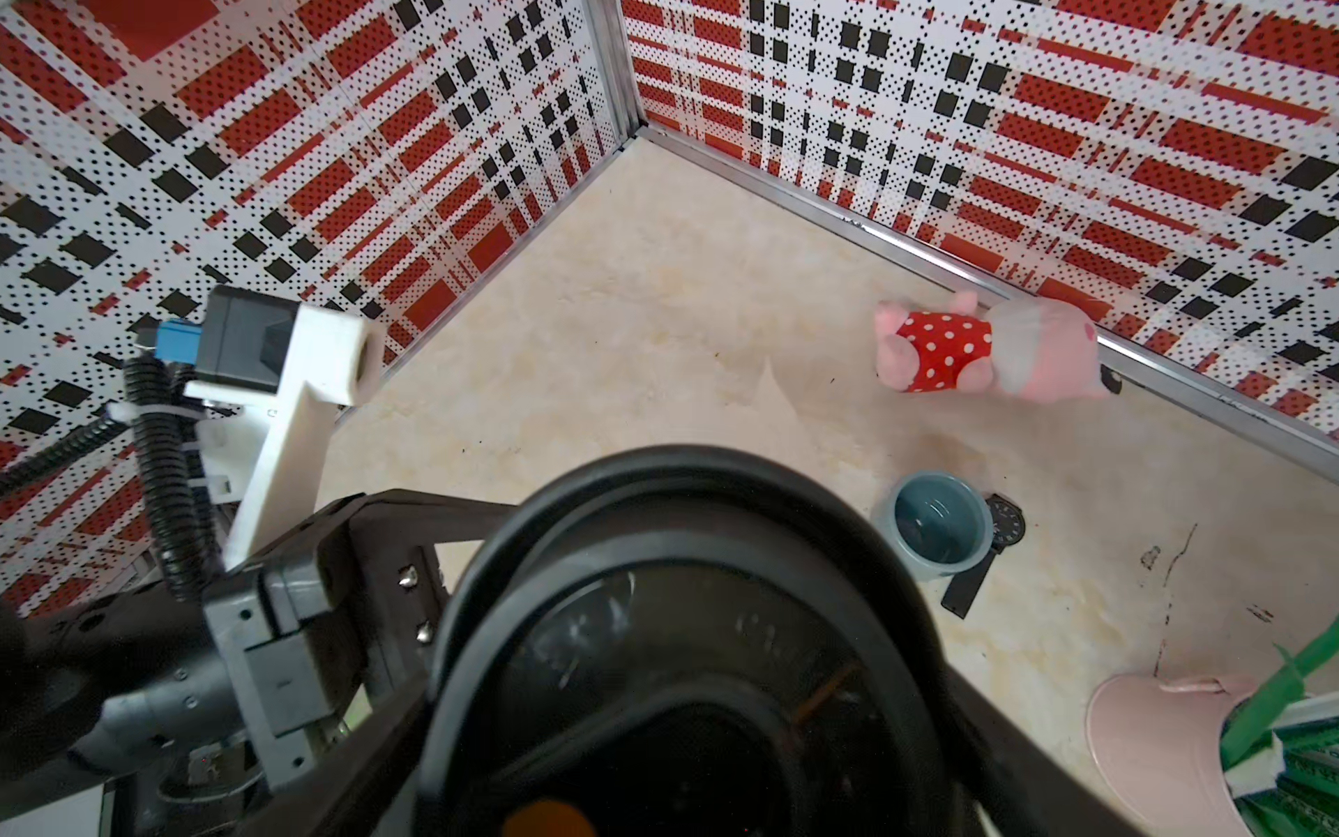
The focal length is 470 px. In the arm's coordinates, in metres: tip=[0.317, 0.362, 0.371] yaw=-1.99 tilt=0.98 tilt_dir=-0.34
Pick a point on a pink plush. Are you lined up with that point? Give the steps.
Pink plush: pixel (1025, 350)
Spot straight below the gripper: (727, 691)
Error right in the image: about 0.271 m
Error up in the image: about 0.242 m
Image right, in the arm's axes = (cos(yaw), sin(yaw)) = (cos(-1.99), sin(-1.99)) = (-0.407, -0.913)
Image up, in the arm's axes = (-sin(yaw), cos(yaw)) = (0.913, -0.407)
Move = error right * image right + error up * image up = 0.271 * (-0.407, -0.913) + 0.242 * (0.913, -0.407) = (0.111, -0.346) m
Goal = tip + move = (0.317, 0.362) + (0.111, -0.346) = (0.428, 0.016) m
Length of the move = sqrt(0.111^2 + (-0.346)^2) = 0.363 m
Lined up (within 0.02 m)? 0.363 >= 0.02, so no
